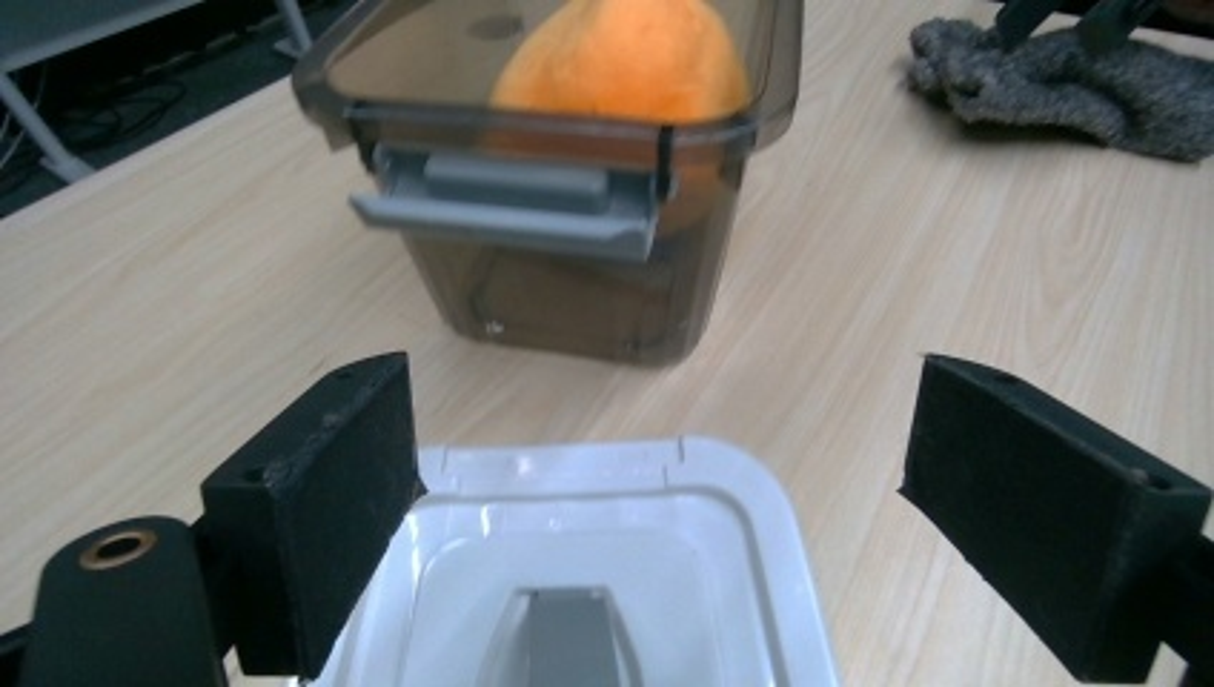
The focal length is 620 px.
A scan reads the image's pixels row by row starting from the top. Which does it reach first, the grey handle located at <554, 207> or the orange plush located at <625, 58>?
Answer:
The orange plush.
If a scanner read this picture from top to bottom, which of the orange plush located at <625, 58> or the grey handle located at <554, 207> would get scanned first?
Answer:
The orange plush.
